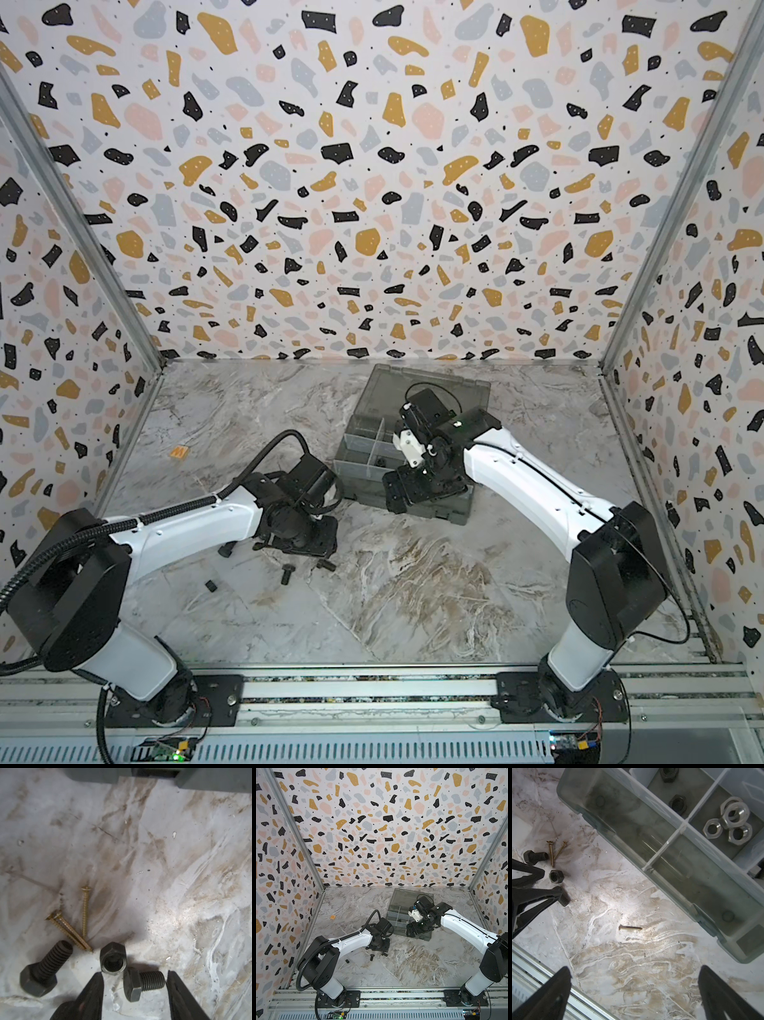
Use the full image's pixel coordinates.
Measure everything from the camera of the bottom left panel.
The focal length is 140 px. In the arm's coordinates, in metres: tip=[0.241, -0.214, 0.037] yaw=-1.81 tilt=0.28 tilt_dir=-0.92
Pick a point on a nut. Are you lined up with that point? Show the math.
Nut: pixel (113, 956)
Going straight down, the gripper lands at: (128, 953)
Error right in the image ≈ -0.014 m
Error up in the image ≈ 0.006 m (measured parallel to the ground, though from here the point appears below the landing spot)
Image right, in the arm's axes = (cos(yaw), sin(yaw)) = (cos(-1.81), sin(-1.81)) = (-0.237, -0.972)
Image up, in the arm's axes = (-sin(yaw), cos(yaw)) = (0.972, -0.237)
Move = error right × image right + error up × image up = -0.014 × (-0.237, -0.972) + 0.006 × (0.972, -0.237) = (0.009, 0.012) m
Target = tip + move = (0.241, -0.214) + (0.009, 0.012) = (0.250, -0.202) m
Distance to move = √(0.009² + 0.012²) = 0.015 m
Lined up (within 0.02 m)? 0.015 < 0.02, so yes
